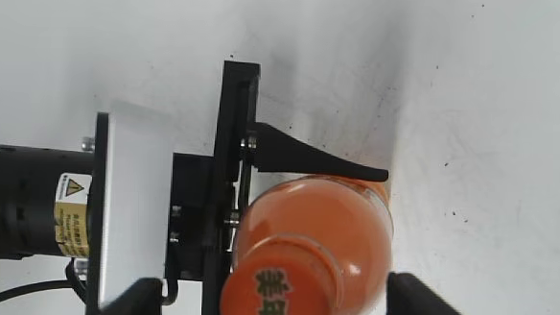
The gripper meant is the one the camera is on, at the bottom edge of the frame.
Say how far the tool tip is from the cap near <277, 312>. In cm, please. 0.4 cm
